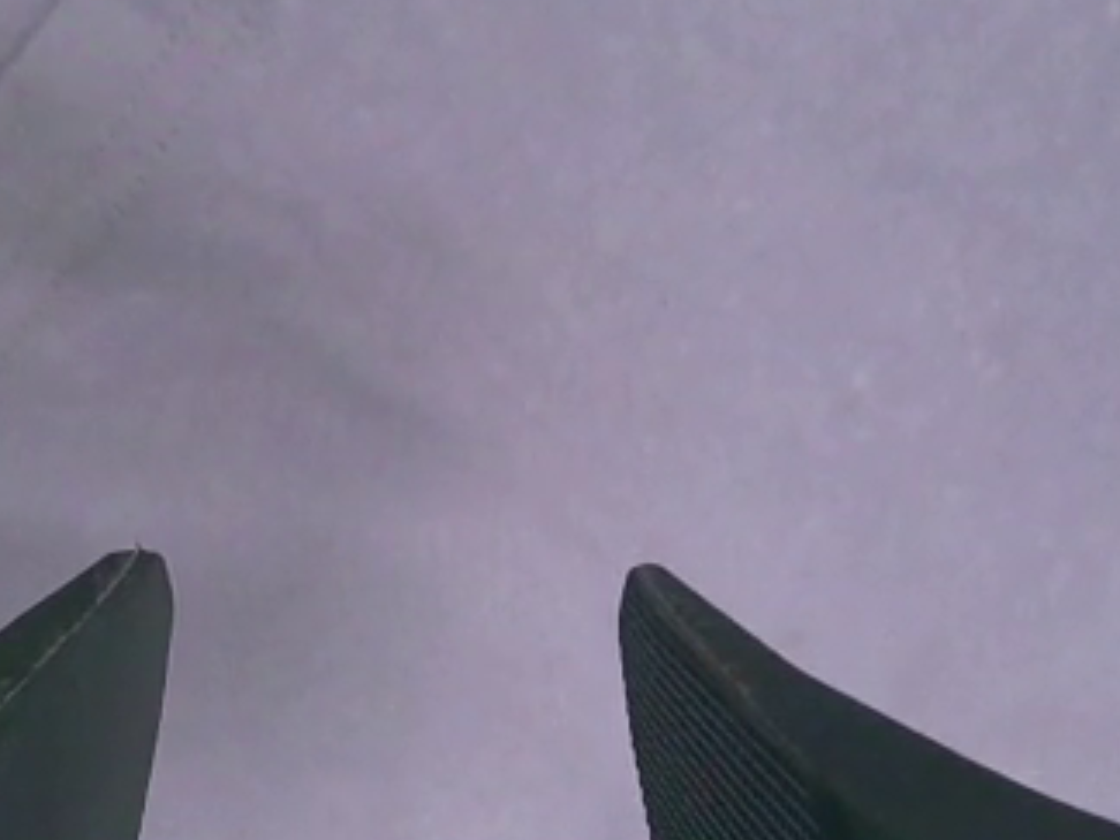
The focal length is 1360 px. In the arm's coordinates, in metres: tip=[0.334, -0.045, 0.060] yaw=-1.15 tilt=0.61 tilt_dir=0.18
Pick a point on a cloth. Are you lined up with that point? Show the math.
Cloth: pixel (724, 84)
Where the gripper would land if it went straight down: (334, 467)
Offset right in the picture ≈ 0.052 m
Offset up in the picture ≈ 0.052 m
Picture right, in the arm's axes = (cos(yaw), sin(yaw)) = (cos(-1.15), sin(-1.15)) = (0.408, -0.913)
Picture up, in the arm's axes = (-sin(yaw), cos(yaw)) = (0.913, 0.408)
Move = offset right × picture right + offset up × picture up = 0.052 × (0.408, -0.913) + 0.052 × (0.913, 0.408) = (0.069, -0.026) m
Target = tip + move = (0.334, -0.045) + (0.069, -0.026) = (0.403, -0.071) m
Length of the move = √(0.069² + (-0.026)²) = 0.074 m
Lined up (within 0.02 m)? 0.074 ≥ 0.02, so no
